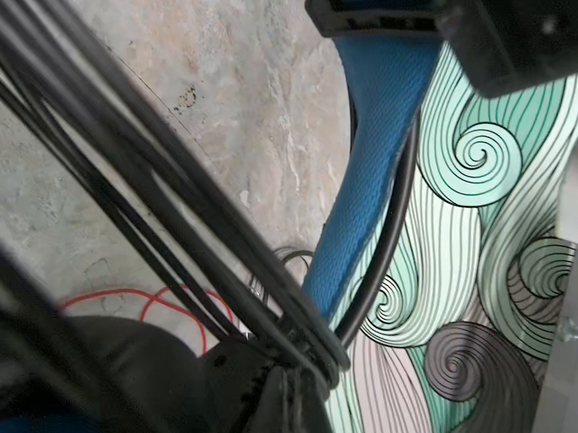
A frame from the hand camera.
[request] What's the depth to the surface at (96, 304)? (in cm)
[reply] roughly 34.3cm
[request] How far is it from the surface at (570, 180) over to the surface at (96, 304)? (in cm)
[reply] roughly 35.9cm
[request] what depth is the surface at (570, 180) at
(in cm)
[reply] roughly 10.0cm
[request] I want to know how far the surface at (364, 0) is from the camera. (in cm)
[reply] roughly 11.6cm
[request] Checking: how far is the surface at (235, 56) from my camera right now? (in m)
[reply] roughly 0.391m
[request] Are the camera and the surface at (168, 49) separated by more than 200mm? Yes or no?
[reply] yes
